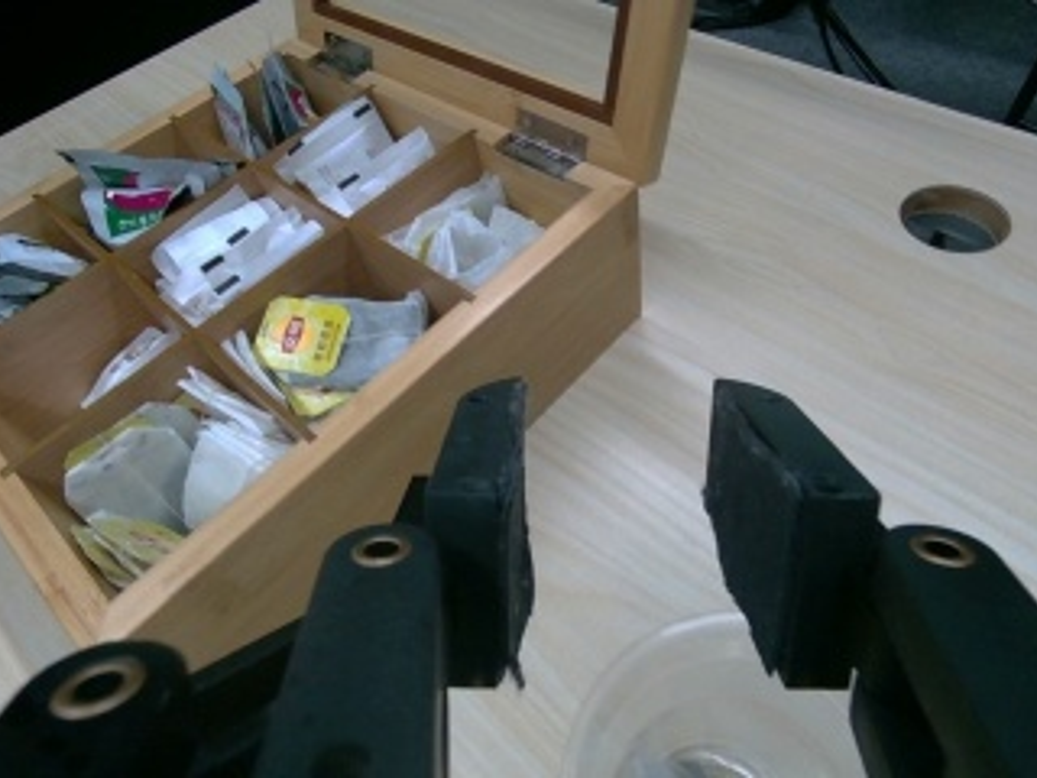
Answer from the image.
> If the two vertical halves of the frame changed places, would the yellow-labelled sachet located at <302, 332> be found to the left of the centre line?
no
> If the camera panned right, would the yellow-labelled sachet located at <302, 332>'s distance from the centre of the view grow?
yes
